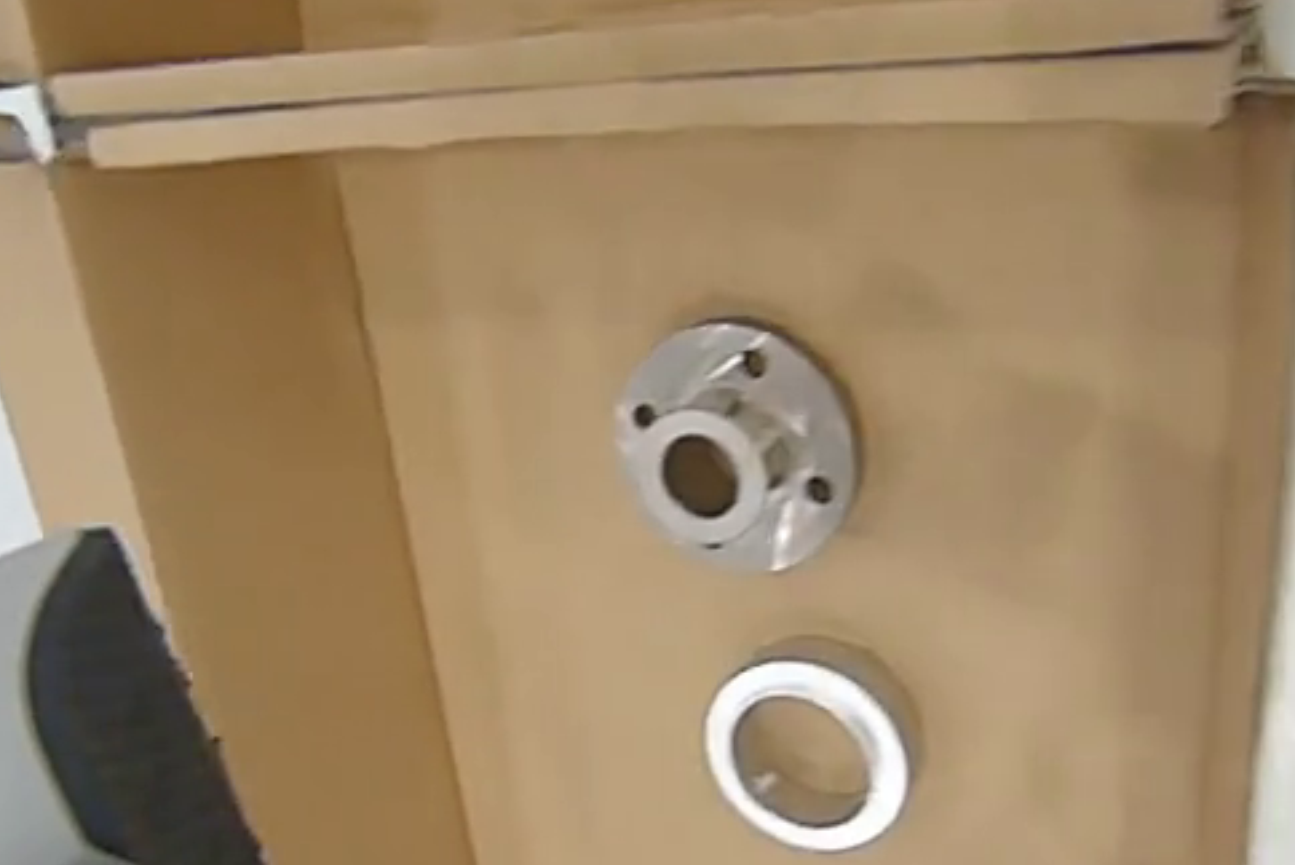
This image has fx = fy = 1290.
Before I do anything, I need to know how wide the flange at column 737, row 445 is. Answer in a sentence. It's about 4.7 cm across.
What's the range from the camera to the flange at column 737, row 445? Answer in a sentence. Its depth is about 25.7 cm.
